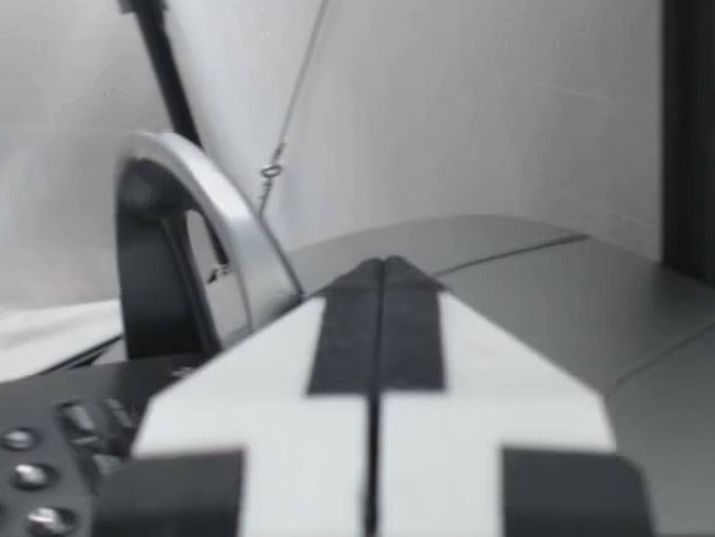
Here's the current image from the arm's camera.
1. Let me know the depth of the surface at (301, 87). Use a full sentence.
The distance from the camera to the surface at (301, 87) is 24.9 inches.
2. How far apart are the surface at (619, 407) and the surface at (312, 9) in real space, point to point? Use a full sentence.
The 3D distance between the surface at (619, 407) and the surface at (312, 9) comes to 16.5 inches.
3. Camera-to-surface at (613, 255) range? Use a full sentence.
From the look of it, the surface at (613, 255) is 11.2 inches from the camera.
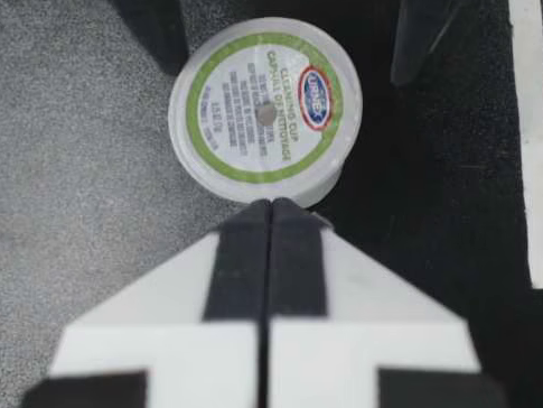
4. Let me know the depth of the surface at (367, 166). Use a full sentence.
The distance from the camera to the surface at (367, 166) is 8.3 inches.
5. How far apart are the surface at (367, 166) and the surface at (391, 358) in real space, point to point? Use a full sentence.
The 3D distance between the surface at (367, 166) and the surface at (391, 358) comes to 5.7 inches.
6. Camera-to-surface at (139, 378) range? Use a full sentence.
From the look of it, the surface at (139, 378) is 2.6 inches from the camera.
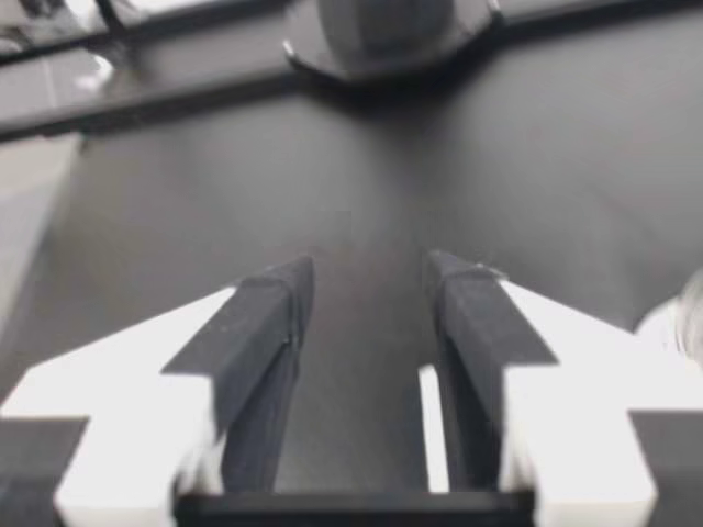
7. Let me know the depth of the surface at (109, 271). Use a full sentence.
The distance from the camera to the surface at (109, 271) is 21.3 inches.
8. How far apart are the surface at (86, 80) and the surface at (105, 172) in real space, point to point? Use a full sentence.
The 3D distance between the surface at (86, 80) and the surface at (105, 172) comes to 7.7 inches.
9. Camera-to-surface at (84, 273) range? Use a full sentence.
From the look of it, the surface at (84, 273) is 21.5 inches from the camera.
